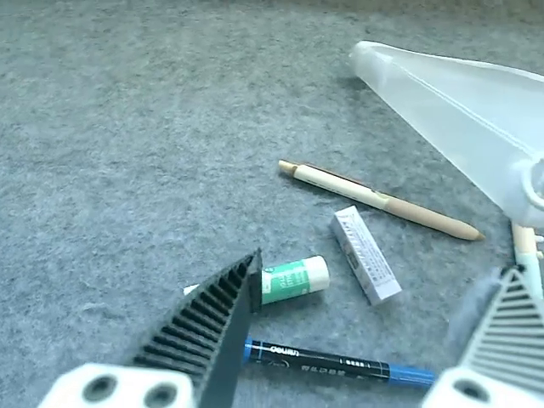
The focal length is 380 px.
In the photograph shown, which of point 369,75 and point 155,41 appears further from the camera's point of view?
point 155,41

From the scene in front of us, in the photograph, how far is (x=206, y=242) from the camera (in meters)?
0.24

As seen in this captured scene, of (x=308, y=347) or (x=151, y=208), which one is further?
(x=151, y=208)

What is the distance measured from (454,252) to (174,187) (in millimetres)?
188

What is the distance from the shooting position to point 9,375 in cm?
19.9

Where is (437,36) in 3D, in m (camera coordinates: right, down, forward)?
(0.150, -0.153, 0.352)

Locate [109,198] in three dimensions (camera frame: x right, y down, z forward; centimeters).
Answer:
(-10.7, -0.4, 25.2)

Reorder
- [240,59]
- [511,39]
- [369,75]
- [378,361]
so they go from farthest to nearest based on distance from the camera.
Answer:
[511,39] → [240,59] → [369,75] → [378,361]

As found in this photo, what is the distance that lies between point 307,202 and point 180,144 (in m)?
0.10

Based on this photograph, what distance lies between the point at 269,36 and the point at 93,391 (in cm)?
32.5

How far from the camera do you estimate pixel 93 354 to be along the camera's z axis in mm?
206

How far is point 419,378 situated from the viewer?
0.20 metres

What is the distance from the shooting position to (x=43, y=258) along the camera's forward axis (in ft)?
0.76

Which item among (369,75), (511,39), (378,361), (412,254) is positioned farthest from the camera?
(511,39)

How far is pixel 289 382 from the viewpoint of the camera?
0.20 meters

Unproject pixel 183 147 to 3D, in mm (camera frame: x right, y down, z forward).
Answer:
(-64, -41, 276)

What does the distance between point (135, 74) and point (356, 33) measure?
0.643 ft

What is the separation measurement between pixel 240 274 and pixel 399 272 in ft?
0.49

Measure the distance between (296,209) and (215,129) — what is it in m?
0.09

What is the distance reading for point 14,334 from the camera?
20.9 centimetres

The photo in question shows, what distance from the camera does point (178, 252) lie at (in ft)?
0.78

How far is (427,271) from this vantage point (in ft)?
0.79

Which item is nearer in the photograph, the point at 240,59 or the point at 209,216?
the point at 209,216
